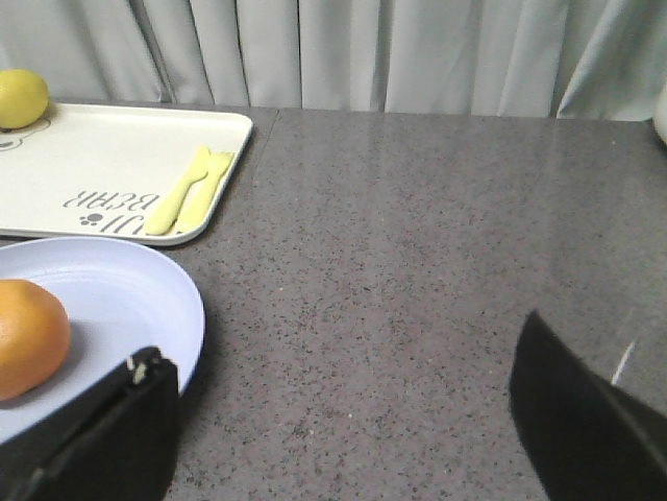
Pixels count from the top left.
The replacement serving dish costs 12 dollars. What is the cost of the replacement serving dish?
The replacement serving dish costs 12 dollars.
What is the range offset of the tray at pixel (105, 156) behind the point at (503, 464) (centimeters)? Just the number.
27.4
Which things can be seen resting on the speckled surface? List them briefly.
Plate, round orange item, cream board, yellow items
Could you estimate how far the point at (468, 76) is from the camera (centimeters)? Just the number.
64.8
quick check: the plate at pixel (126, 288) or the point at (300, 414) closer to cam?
point at (300, 414)
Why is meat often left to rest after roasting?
Resting lets the juices settle back through the meat so that fewer run out when it is cut.
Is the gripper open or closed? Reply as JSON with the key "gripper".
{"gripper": "open"}
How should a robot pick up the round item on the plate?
Grip gently around its sides
